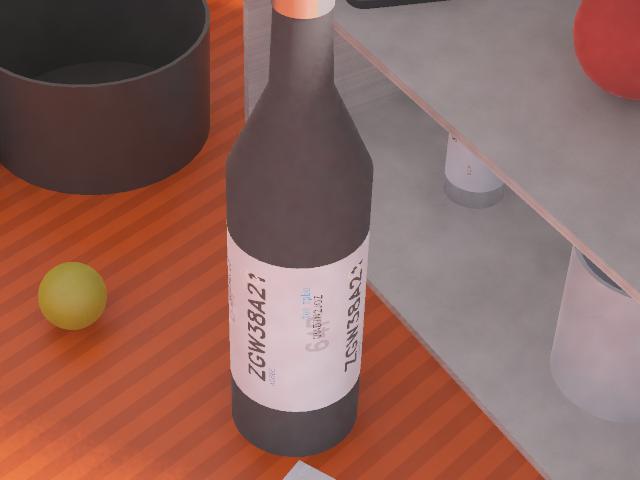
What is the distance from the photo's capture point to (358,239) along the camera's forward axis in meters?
0.697

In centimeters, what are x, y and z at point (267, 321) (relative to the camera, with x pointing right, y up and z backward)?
(-2.8, -4.3, -71.8)

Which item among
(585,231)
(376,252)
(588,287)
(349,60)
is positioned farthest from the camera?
(349,60)

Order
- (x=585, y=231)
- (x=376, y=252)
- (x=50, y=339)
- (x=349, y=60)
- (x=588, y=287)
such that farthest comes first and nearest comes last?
(x=349, y=60) → (x=376, y=252) → (x=50, y=339) → (x=588, y=287) → (x=585, y=231)

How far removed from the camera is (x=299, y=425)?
770mm

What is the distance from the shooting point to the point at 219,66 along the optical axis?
42.67 inches

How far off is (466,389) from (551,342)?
0.225 ft

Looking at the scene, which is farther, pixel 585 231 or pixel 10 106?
pixel 10 106

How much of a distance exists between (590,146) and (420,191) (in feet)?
0.813

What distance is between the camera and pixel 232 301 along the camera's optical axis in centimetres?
73.6

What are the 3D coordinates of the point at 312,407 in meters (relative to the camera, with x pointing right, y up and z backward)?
(-0.004, -0.094, -0.761)

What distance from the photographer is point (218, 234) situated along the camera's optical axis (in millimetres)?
932

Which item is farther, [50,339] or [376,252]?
[376,252]

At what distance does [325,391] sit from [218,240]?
205mm

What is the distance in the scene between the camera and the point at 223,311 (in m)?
0.876

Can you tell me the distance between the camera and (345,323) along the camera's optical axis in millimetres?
730

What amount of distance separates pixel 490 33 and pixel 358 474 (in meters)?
0.272

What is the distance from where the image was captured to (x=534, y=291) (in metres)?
0.889

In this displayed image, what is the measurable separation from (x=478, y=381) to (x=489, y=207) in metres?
0.167

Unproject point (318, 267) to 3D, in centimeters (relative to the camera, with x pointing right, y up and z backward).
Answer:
(-0.1, -1.4, -69.0)

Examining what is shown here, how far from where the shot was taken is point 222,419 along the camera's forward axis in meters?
0.808

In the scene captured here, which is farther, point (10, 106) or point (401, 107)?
point (401, 107)

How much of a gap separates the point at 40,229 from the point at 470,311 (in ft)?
0.985
